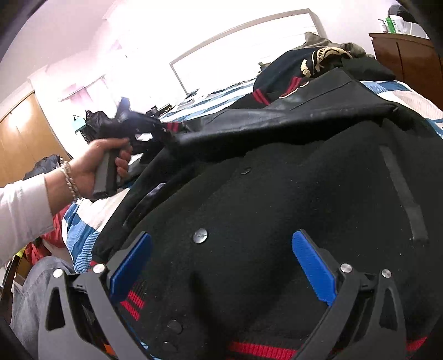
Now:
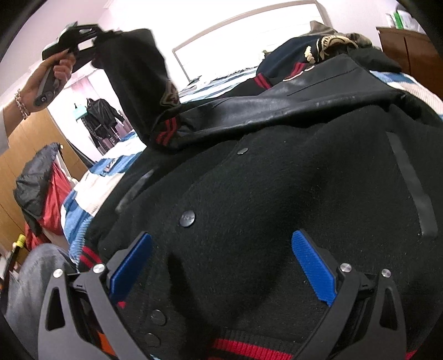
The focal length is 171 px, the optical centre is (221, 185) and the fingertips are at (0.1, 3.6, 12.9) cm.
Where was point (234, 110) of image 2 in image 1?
[233, 121]
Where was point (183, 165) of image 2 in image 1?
[190, 183]
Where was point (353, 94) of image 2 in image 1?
[346, 106]
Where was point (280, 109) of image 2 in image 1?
[275, 118]
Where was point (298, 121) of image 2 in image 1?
[296, 139]
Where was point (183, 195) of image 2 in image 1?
[194, 213]
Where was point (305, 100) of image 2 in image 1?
[300, 112]
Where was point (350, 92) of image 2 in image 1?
[344, 105]
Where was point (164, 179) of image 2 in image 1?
[172, 198]
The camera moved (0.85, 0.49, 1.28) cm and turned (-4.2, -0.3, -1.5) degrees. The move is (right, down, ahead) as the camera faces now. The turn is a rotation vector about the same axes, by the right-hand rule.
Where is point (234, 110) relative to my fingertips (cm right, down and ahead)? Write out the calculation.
Match in image 1: (233, 121)
Lens distortion: small
Without the rotation = (233, 121) rotated by (4.2, 0.3, 1.5) degrees = (236, 107)
Disparity in y = 107 − 110 = -3 px, too small to triangulate
Depth ≈ 29.2 cm
Right of the camera ≈ 2.5 cm
Down from the camera ≈ -13.6 cm
Offset = (right, down, depth) − fingertips = (2.5, -13.6, 29.2) − (0.1, 3.6, 12.9) = (2.4, -17.2, 16.3) cm
Would closing now pinch that exact spot? no
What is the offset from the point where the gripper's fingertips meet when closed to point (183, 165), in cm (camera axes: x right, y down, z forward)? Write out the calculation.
Match in image 1: (190, 183)
Lens distortion: small
Without the rotation = (190, 183) rotated by (4.2, 0.3, 1.5) degrees = (191, 170)
Disparity in x = 191 − 183 = 8 px, too small to triangulate
Depth ≈ 24.3 cm
Right of the camera = (x − centre x) × depth / focal length = (183 − 221) × 24.3 / 171 = -5.4 cm
Down from the camera = (y − centre y) × depth / focal length = (165 − 185) × 24.3 / 171 = -2.8 cm
Offset = (right, down, depth) − fingertips = (-5.4, -2.8, 24.3) − (0.1, 3.6, 12.9) = (-5.5, -6.4, 11.4) cm
Would closing now pinch that exact spot? no
